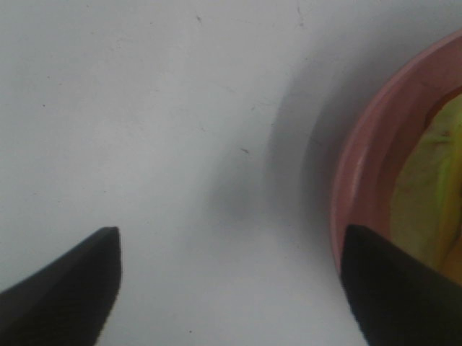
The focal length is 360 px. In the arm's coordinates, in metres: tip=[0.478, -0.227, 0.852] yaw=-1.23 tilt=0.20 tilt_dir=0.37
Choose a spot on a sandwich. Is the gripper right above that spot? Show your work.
Sandwich: at (433, 194)
Where the gripper would land: (228, 183)
Gap right in the image ≈ 0.108 m
Gap up in the image ≈ 0.001 m
Image right, in the arm's axes = (cos(yaw), sin(yaw)) = (cos(-1.23), sin(-1.23)) = (0.334, -0.942)
Image up, in the arm's axes = (-sin(yaw), cos(yaw)) = (0.942, 0.334)
Move = gap right · image right + gap up · image up = 0.108 · (0.334, -0.942) + 0.001 · (0.942, 0.334) = (0.037, -0.101) m
Target = tip + move = (0.478, -0.227) + (0.037, -0.101) = (0.515, -0.328) m
Length of the move = √(0.037² + (-0.101)²) = 0.108 m
Lined up (within 0.02 m)? 0.108 ≥ 0.02, so no
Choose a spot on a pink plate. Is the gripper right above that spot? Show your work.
Pink plate: at (361, 166)
Where the gripper would land: (228, 183)
Gap right in the image ≈ 0.079 m
Gap up in the image ≈ 0.011 m
Image right, in the arm's axes = (cos(yaw), sin(yaw)) = (cos(-1.23), sin(-1.23)) = (0.334, -0.942)
Image up, in the arm's axes = (-sin(yaw), cos(yaw)) = (0.942, 0.334)
Move = gap right · image right + gap up · image up = 0.079 · (0.334, -0.942) + 0.011 · (0.942, 0.334) = (0.037, -0.071) m
Target = tip + move = (0.478, -0.227) + (0.037, -0.071) = (0.515, -0.298) m
Length of the move = √(0.037² + (-0.071)²) = 0.080 m
Lined up (within 0.02 m)? 0.080 ≥ 0.02, so no
